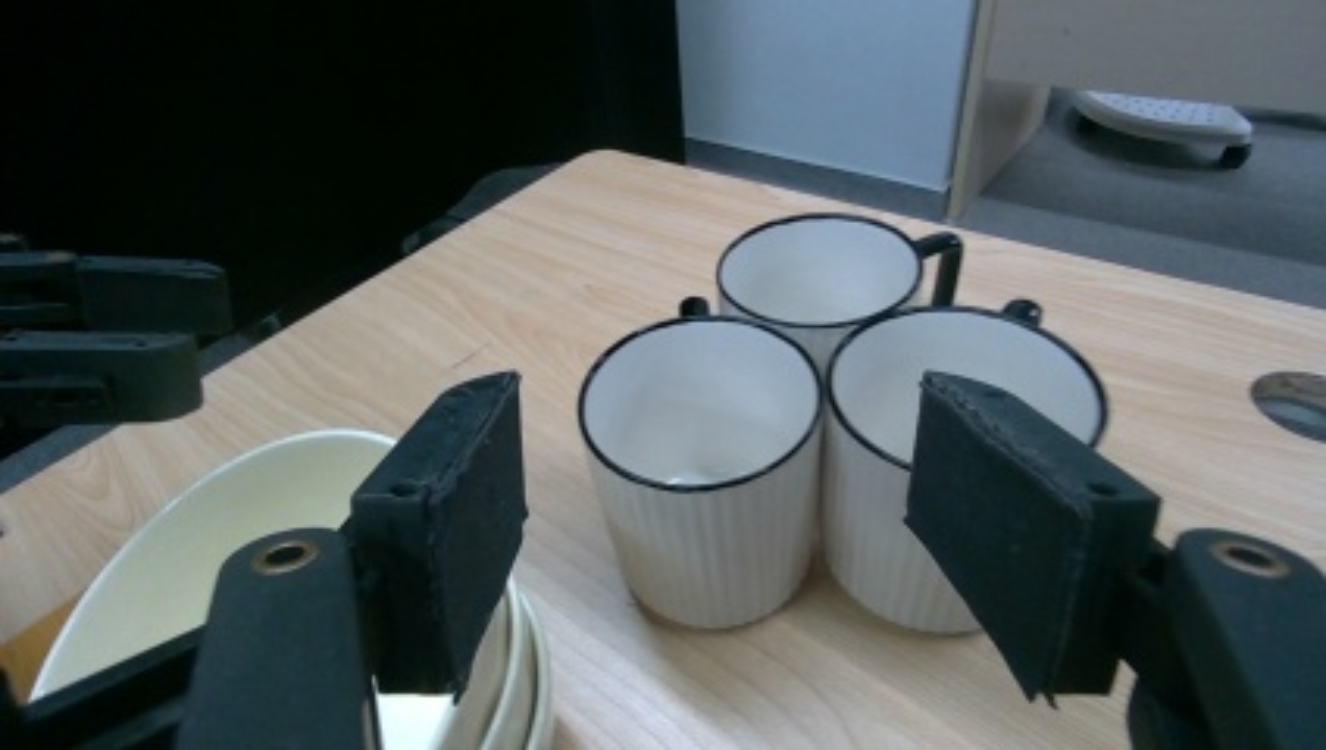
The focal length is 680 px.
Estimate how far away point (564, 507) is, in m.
0.330
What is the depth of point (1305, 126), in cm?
161.4
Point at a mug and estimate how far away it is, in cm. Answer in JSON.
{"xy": [702, 395], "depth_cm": 28.5}
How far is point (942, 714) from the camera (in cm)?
23.8
